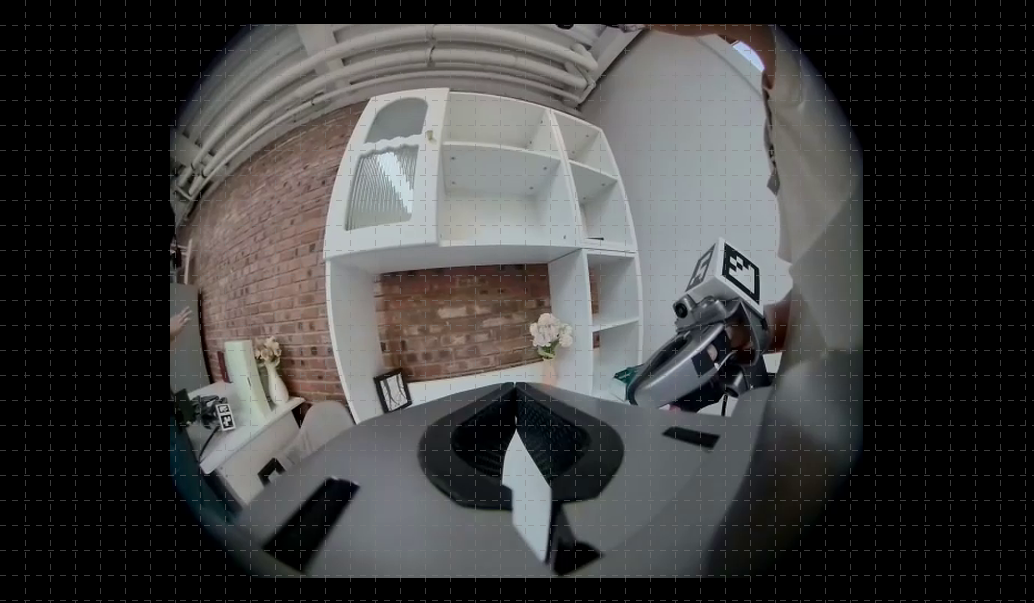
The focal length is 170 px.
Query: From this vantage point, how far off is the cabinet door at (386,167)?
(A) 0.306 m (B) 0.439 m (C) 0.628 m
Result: (A)
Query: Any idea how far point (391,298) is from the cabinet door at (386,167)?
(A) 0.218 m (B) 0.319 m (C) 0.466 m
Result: (C)
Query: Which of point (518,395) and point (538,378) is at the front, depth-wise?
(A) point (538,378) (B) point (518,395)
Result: (B)
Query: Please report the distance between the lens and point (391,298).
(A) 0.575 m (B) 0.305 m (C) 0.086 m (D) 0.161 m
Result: (A)
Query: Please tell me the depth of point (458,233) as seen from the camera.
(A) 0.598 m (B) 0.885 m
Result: (A)
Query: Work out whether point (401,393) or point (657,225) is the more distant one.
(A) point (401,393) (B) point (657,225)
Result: (B)
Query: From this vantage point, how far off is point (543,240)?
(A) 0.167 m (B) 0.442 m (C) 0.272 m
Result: (B)
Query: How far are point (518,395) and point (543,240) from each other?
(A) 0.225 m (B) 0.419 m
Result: (B)
